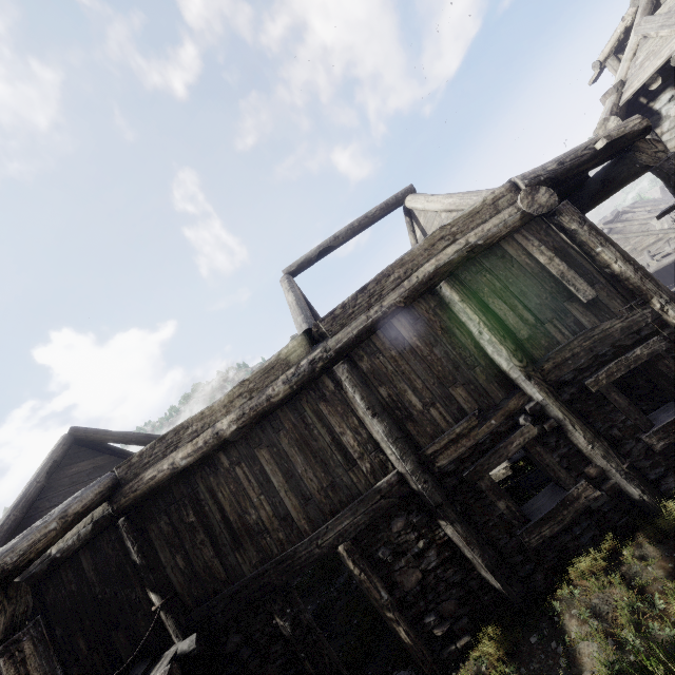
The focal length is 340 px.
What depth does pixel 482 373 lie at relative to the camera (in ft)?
18.9

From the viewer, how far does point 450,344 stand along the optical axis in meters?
5.87

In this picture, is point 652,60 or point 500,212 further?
point 652,60

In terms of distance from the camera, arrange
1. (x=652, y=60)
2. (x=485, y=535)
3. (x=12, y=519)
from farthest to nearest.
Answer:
(x=12, y=519)
(x=652, y=60)
(x=485, y=535)

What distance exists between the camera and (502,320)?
5746 millimetres

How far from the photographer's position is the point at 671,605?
12.8 feet

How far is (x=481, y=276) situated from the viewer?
5973mm

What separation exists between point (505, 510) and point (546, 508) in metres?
0.63

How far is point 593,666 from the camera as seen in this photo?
12.9 feet

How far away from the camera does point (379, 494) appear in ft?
18.4

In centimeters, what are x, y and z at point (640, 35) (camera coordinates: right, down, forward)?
(776, -774, 864)

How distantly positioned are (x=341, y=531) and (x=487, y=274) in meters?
5.06

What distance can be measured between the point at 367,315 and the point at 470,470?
3063mm

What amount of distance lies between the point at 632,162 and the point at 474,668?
28.5 ft

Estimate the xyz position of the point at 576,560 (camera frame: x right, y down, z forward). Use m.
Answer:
(3.56, 3.32, 5.03)

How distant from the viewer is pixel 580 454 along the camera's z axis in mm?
5344

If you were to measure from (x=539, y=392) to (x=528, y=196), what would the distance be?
3374mm

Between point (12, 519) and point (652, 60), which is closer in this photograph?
point (652, 60)

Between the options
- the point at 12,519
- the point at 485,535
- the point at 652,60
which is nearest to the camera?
the point at 485,535

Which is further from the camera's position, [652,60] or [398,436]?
[652,60]

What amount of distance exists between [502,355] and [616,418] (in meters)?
1.97

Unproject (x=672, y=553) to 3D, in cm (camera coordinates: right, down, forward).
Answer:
(443, 285, 446)

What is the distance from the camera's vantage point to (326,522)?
572 centimetres
